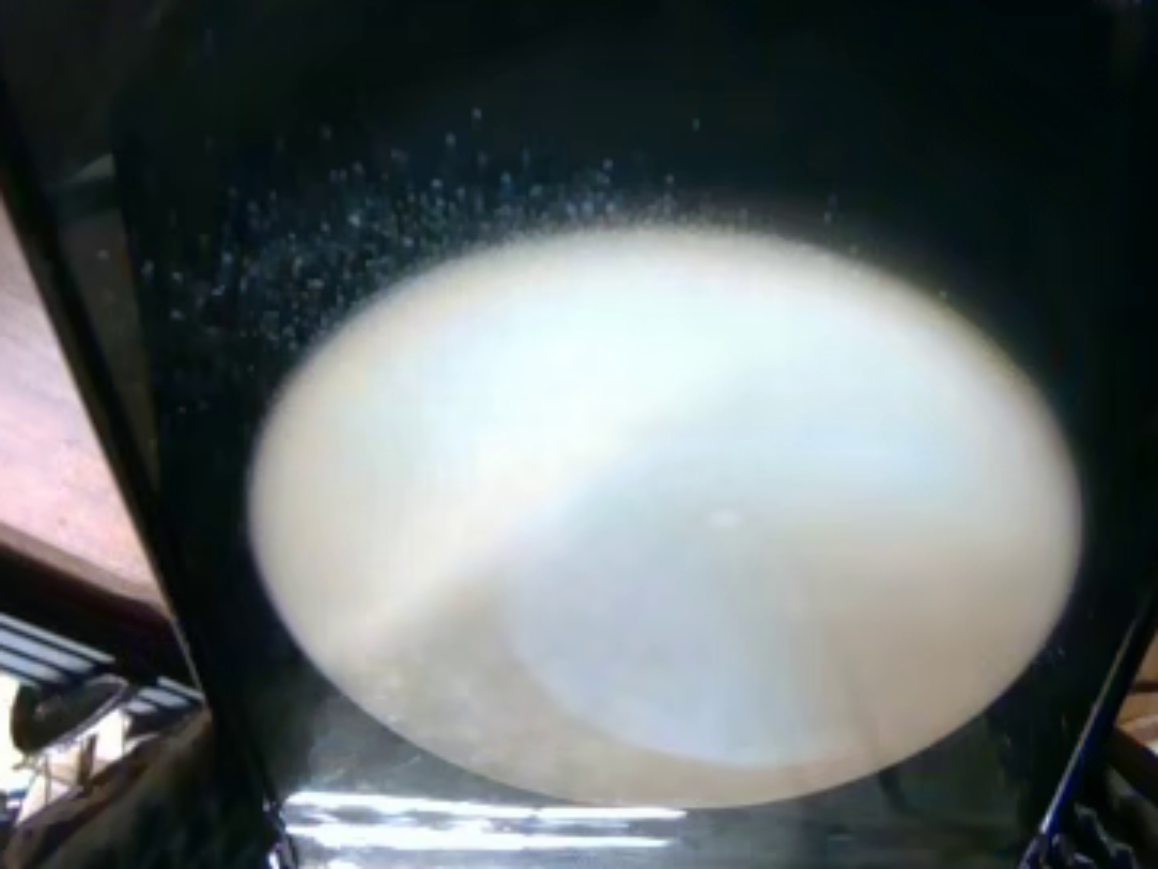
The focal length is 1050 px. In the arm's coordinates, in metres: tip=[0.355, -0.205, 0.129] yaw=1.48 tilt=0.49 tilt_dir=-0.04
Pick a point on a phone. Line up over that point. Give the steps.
Phone: pixel (970, 68)
Where the gripper would land: (665, 771)
Error right in the picture ≈ 0.016 m
Error up in the picture ≈ 0.064 m
Picture right, in the arm's axes = (cos(yaw), sin(yaw)) = (cos(1.48), sin(1.48)) = (0.091, 0.996)
Picture up, in the arm's axes = (-sin(yaw), cos(yaw)) = (-0.996, 0.091)
Move = error right × picture right + error up × picture up = 0.016 × (0.091, 0.996) + 0.064 × (-0.996, 0.091) = (-0.062, 0.022) m
Target = tip + move = (0.355, -0.205) + (-0.062, 0.022) = (0.293, -0.183) m
Distance to move = √((-0.062)² + 0.022²) = 0.066 m
Lined up to begin with (within 0.02 m)? 0.066 ≥ 0.02, so no
